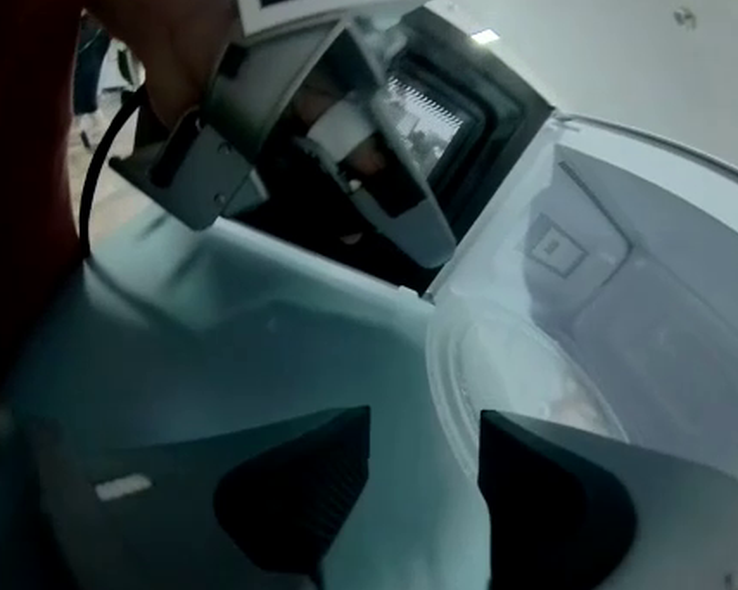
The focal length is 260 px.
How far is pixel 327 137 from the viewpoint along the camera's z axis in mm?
100

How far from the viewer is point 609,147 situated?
0.13 metres

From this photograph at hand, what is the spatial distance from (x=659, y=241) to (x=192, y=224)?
41.8 centimetres

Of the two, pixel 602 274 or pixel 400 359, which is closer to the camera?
pixel 400 359

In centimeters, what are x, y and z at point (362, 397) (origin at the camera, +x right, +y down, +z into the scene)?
(-0.7, 8.2, 20.6)

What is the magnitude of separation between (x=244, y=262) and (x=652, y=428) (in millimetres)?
513

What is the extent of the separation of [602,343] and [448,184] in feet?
1.13

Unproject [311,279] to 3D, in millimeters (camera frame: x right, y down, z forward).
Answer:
(-59, -16, 275)

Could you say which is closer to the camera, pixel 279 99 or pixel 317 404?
pixel 279 99

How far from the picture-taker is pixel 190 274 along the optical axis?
0.21m

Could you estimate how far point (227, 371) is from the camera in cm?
17.6

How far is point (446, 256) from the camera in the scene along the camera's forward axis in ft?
0.51

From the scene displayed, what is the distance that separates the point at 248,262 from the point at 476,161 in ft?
0.78

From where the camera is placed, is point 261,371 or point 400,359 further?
point 400,359

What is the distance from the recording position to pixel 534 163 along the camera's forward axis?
194mm

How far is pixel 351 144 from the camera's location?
0.10 m

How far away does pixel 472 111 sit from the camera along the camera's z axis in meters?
0.19

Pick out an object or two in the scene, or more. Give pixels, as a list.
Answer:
- plate (531,367)
